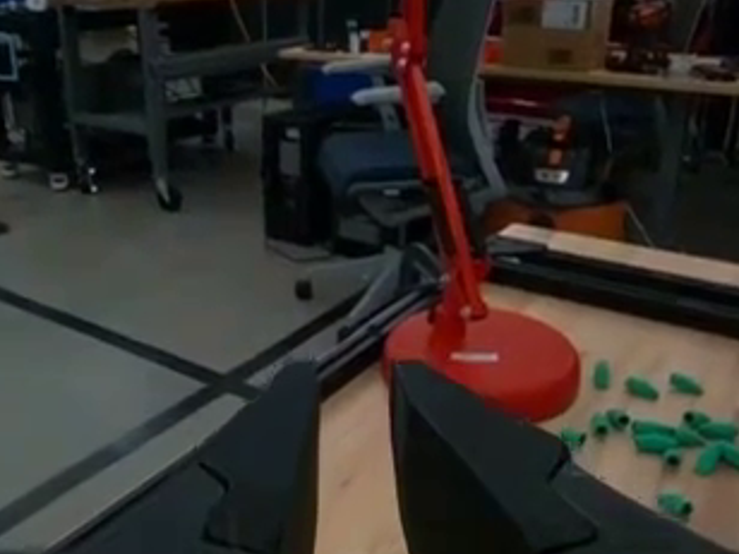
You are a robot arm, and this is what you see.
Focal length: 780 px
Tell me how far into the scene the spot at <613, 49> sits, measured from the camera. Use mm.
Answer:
Approx. 2888 mm
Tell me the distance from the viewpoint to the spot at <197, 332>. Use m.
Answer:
Approx. 2.61 m
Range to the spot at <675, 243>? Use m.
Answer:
Approx. 2.85 m
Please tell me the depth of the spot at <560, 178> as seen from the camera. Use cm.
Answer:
Approx. 257 cm
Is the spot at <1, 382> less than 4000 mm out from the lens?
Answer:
Yep
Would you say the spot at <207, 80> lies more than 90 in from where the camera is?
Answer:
Yep
